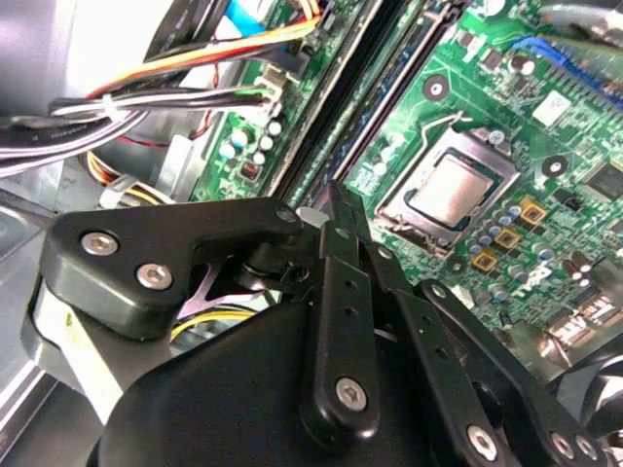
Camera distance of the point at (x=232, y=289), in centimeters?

About 11.1 cm.

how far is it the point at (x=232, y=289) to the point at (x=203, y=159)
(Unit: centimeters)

About 12.4 cm.

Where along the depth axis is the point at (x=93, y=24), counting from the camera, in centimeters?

About 18.9 cm.

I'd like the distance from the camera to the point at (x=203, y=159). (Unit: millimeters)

About 215 mm.

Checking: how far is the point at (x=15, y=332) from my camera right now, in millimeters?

About 128 mm.

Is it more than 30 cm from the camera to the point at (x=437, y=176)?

No.

